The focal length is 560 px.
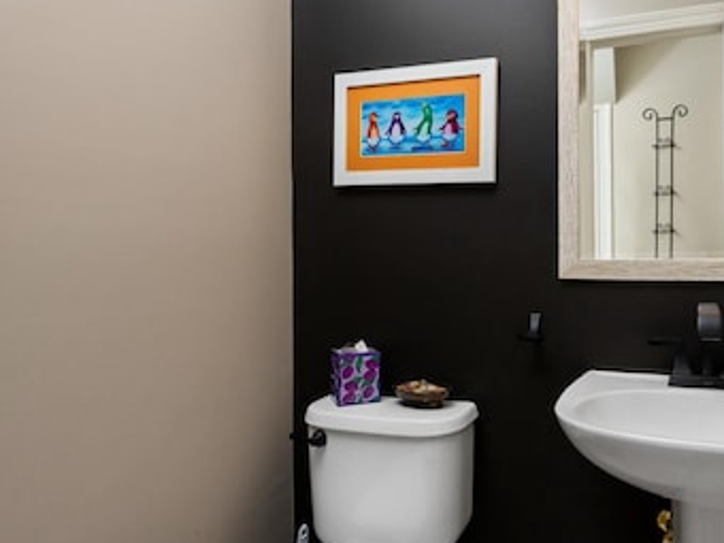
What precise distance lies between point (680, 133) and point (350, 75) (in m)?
0.87

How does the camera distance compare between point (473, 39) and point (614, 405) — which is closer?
point (614, 405)

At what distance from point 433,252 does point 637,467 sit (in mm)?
780

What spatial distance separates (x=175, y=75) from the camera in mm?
1302

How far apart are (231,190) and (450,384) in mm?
739

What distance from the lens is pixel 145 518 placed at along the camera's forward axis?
4.11 ft

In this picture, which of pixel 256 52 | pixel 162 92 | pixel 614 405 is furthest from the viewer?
pixel 256 52

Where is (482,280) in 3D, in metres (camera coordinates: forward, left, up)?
(1.40, -0.32, -0.02)

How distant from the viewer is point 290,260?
5.45 ft

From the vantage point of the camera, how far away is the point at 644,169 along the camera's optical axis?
120cm

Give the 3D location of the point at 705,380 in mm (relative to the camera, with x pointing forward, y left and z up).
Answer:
(1056, -720, -228)

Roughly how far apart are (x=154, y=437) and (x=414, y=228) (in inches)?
30.1

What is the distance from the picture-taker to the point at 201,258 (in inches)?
54.0

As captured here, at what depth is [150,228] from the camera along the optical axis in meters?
1.25

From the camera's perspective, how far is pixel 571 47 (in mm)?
1246

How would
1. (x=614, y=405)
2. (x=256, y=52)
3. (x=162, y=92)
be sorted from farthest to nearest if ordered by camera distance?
1. (x=256, y=52)
2. (x=162, y=92)
3. (x=614, y=405)

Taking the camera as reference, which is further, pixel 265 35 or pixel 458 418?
pixel 265 35

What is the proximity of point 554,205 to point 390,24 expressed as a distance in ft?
2.21

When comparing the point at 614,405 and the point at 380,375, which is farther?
the point at 380,375

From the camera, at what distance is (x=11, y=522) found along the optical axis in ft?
3.43

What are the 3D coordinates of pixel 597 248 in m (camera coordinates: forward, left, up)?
(1.24, -0.56, 0.06)

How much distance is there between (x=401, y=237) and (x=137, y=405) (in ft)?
2.35

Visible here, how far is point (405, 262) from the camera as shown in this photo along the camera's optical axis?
150cm
